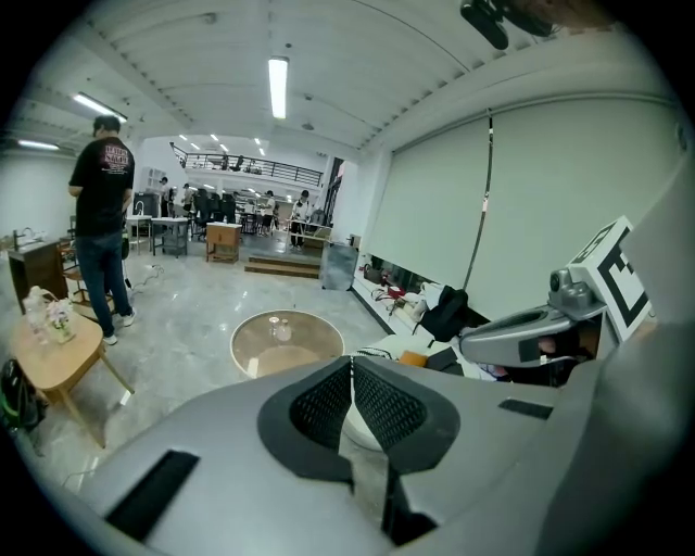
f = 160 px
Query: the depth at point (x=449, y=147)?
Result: 140.6 cm
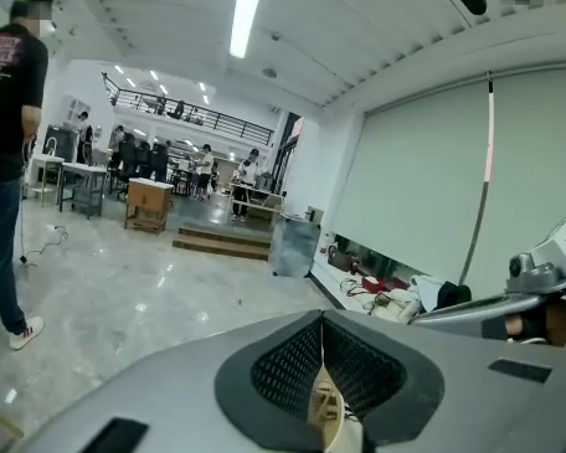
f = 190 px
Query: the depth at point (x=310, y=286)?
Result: 239.4 cm
